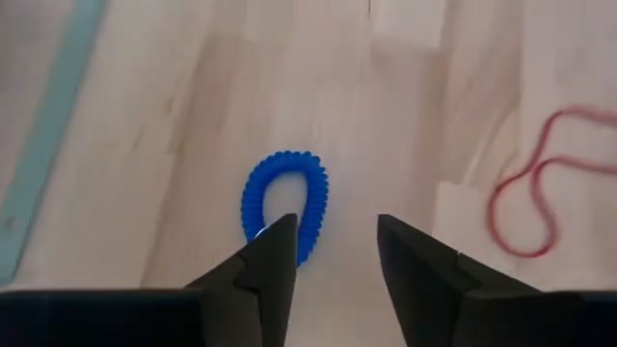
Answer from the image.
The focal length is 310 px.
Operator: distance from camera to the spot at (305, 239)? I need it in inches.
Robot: The spot at (305, 239) sits about 6.1 in away.
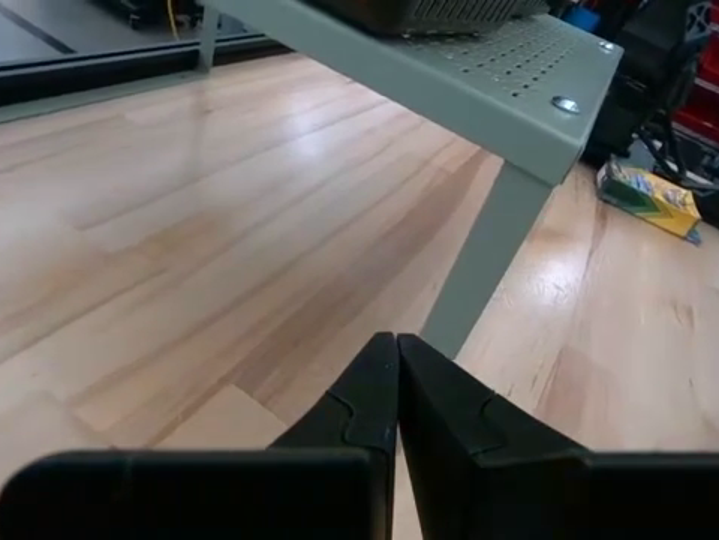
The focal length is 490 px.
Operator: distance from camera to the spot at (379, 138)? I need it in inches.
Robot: The spot at (379, 138) sits about 18.3 in away.
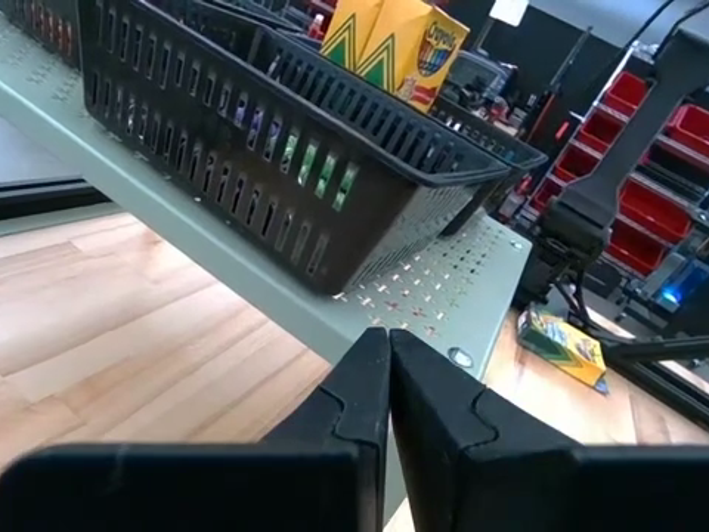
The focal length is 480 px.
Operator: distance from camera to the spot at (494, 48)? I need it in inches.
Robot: The spot at (494, 48) sits about 160.0 in away.
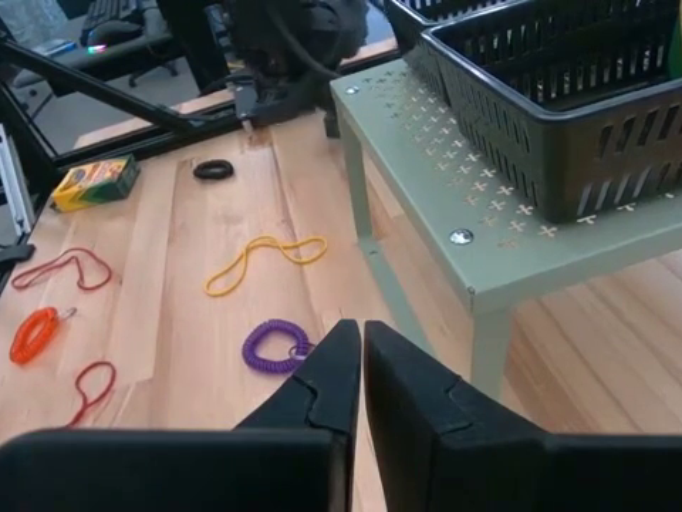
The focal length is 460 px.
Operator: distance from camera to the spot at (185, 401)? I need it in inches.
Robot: The spot at (185, 401) sits about 13.3 in away.
